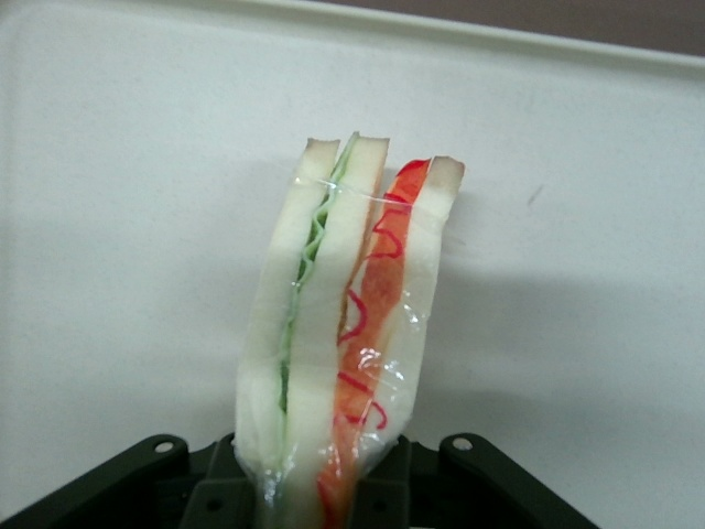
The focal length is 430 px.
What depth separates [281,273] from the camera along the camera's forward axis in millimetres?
120

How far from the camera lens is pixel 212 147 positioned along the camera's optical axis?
18.2cm

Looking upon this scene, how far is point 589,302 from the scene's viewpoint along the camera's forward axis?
0.613 feet

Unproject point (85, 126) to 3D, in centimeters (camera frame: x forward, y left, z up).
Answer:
(18.2, 11.6, 6.2)

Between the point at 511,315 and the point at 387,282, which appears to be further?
the point at 511,315

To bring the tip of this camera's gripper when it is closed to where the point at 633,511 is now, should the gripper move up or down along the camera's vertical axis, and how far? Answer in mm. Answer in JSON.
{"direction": "down", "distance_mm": 60}

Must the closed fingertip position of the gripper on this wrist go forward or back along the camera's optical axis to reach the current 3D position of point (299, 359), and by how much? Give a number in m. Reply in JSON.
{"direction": "back", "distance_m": 0.053}

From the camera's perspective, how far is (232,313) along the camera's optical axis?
7.51 inches

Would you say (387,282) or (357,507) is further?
(387,282)

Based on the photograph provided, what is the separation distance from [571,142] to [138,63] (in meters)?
0.18

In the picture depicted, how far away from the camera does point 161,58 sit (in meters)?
0.18

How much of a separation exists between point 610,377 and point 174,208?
20.8 cm

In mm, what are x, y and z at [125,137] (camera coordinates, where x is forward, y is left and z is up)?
(182, 99, 57)

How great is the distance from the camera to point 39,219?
186 mm

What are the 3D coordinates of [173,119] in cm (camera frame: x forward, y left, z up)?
(18.1, 7.7, 6.4)

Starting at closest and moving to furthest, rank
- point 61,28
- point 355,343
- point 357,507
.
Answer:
point 357,507, point 355,343, point 61,28

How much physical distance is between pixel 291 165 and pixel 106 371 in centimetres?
12.6

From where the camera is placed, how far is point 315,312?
11.4 centimetres

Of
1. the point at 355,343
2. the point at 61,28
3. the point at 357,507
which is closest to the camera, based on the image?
the point at 357,507

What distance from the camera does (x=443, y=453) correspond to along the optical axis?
0.10 m

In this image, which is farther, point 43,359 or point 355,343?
point 43,359

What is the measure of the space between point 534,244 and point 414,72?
8.9 cm

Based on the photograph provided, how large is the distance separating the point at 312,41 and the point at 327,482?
0.538 feet

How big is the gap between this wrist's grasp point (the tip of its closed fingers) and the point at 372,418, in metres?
0.06

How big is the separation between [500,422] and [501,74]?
0.499 feet

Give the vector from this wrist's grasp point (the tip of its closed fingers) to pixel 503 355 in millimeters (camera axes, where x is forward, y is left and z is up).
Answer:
(27, -79, 14)

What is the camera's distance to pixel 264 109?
18.0cm
